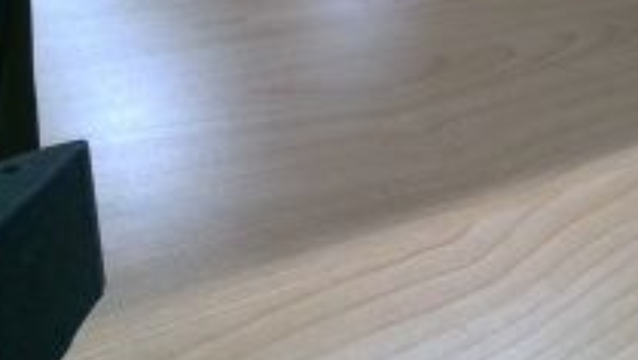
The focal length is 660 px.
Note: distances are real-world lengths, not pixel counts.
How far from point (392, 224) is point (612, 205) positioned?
0.08 m

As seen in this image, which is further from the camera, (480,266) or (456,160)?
(456,160)

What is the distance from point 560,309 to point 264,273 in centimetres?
8.4

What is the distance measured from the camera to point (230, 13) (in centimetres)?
30.8

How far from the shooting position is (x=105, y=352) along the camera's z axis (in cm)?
16.2

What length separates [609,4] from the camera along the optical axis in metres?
0.38

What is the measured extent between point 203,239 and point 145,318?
0.03 meters

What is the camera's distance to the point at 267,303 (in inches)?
7.04

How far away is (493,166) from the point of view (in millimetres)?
238

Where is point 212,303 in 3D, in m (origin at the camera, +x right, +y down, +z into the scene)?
(-0.027, 0.032, 0.177)

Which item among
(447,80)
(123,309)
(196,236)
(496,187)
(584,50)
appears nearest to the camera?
(123,309)

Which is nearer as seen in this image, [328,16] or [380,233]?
[380,233]

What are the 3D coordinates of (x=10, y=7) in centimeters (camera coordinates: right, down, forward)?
(-7.7, -4.3, 16.7)

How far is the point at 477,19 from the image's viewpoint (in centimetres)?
33.6

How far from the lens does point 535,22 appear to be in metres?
0.34

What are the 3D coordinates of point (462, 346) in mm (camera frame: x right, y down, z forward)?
(37, 43, 174)

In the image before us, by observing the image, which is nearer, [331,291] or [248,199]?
[331,291]

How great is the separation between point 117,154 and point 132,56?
6.4 centimetres

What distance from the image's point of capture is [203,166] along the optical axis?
0.22 meters

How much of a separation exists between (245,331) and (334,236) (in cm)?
4.3

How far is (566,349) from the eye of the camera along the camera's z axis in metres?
0.18

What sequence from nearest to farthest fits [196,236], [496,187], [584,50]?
[196,236] < [496,187] < [584,50]

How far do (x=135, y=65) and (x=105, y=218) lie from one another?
0.282 ft
